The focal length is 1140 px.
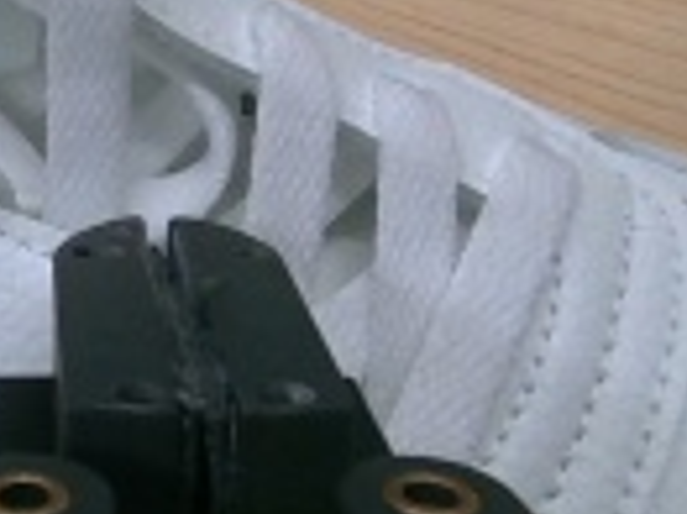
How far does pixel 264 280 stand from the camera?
9.6cm

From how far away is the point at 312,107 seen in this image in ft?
0.416

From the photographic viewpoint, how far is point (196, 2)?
0.434 ft

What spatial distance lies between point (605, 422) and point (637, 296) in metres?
0.015

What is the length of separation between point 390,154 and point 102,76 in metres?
0.033

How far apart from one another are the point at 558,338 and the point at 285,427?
0.061m

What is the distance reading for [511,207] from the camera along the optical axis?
132 millimetres

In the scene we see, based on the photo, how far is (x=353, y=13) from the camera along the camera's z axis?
22.8 centimetres

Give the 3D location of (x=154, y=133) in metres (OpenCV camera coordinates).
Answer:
(-0.022, -0.015, 0.134)

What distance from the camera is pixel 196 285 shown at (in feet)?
0.311

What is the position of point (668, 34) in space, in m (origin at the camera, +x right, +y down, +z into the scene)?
(0.056, -0.040, 0.222)

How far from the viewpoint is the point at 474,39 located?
0.224 meters

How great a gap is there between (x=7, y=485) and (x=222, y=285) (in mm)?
29

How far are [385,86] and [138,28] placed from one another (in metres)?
0.029

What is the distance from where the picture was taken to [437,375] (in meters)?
0.127

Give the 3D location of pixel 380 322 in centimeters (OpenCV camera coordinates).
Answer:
(0.3, 0.7, 12.8)

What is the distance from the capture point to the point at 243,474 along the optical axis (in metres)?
0.077
